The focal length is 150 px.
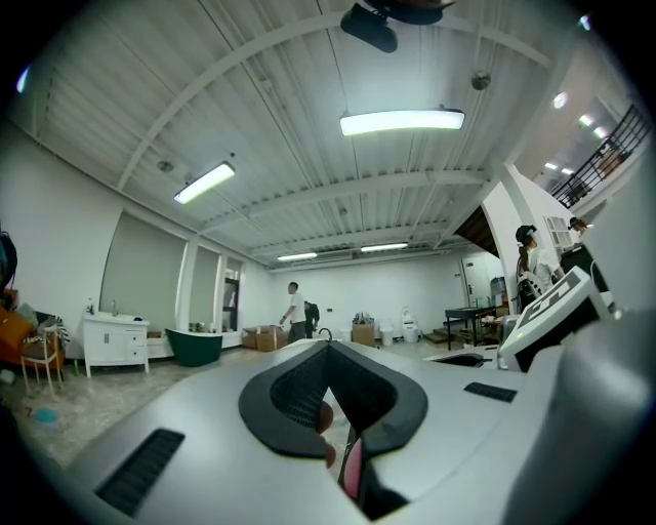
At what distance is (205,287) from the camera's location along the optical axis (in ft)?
10.367

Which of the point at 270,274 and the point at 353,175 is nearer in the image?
the point at 353,175

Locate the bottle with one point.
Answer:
[354, 471]

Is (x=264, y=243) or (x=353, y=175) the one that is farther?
(x=264, y=243)

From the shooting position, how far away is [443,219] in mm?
3139

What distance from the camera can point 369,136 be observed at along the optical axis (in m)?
1.446

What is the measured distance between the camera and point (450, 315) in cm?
255.9

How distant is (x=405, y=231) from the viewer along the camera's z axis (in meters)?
3.438

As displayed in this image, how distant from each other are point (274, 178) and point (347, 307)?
4096 mm

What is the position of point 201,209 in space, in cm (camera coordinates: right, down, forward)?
(-242.8, -103.3, 242.1)

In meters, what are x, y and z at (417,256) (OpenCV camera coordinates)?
(2.950, -0.200, 4.618)

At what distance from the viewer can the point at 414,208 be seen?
280.3cm

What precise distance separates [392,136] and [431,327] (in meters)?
5.009

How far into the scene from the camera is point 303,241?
411.4 centimetres

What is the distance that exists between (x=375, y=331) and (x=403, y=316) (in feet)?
3.161

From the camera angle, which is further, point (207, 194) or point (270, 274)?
point (270, 274)

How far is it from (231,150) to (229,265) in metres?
3.426

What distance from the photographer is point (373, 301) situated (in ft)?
15.273
